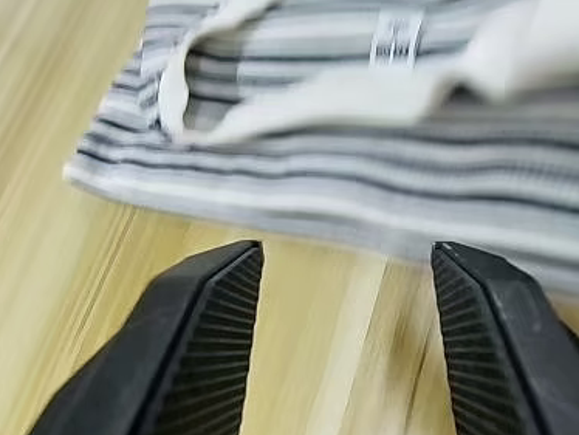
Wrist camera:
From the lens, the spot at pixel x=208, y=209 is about 0.174 m away.
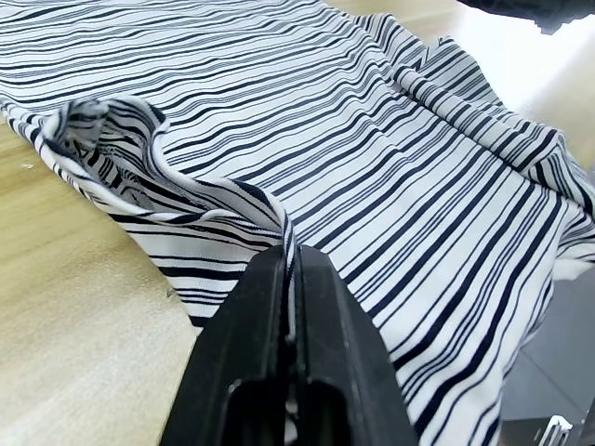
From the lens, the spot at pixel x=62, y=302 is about 0.115 m away.
